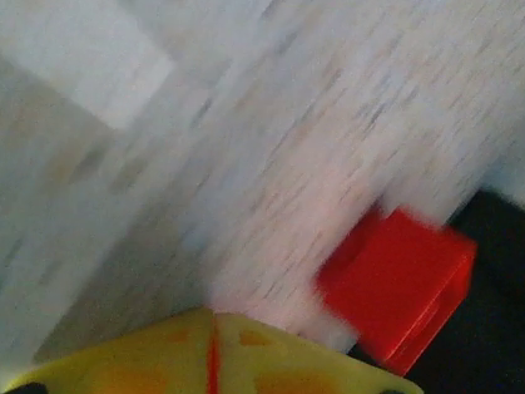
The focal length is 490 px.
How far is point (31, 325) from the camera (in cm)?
6.2
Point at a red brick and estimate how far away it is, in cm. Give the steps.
Location: (396, 284)
Edges: (354, 333), (436, 227)
Span in the image = sqrt((436 - 354)^2 + (333 - 227)^2) = 134 px
Real span: about 3.2 cm
Distance = focal length * real span / span in the image = 490 * 3.2 / 134 = 11.7 cm
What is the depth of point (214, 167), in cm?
7.1
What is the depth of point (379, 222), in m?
0.126
